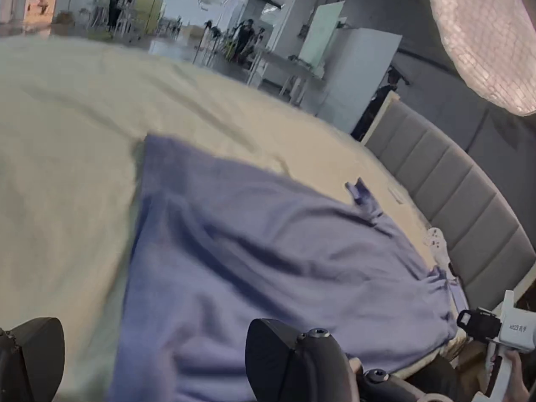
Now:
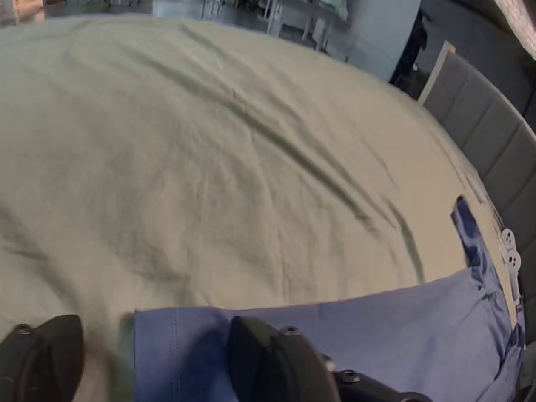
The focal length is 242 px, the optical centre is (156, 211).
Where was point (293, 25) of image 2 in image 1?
[274, 81]
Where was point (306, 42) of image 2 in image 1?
[282, 97]
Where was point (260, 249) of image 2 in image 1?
[195, 135]
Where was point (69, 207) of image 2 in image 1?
[125, 111]
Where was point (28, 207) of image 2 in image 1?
[108, 108]
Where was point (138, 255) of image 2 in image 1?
[151, 125]
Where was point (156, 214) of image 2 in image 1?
[157, 119]
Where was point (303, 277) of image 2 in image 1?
[212, 145]
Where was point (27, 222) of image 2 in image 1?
[108, 111]
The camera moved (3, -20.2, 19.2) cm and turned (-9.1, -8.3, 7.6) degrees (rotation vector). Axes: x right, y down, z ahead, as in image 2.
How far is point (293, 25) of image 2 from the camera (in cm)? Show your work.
Same point in image 1: (274, 81)
Lens distortion: too large to triangulate
Depth by eye ≈ 365.6 cm
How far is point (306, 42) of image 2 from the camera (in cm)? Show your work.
Same point in image 1: (282, 97)
Lens distortion: too large to triangulate
Depth by eye ≈ 300.7 cm
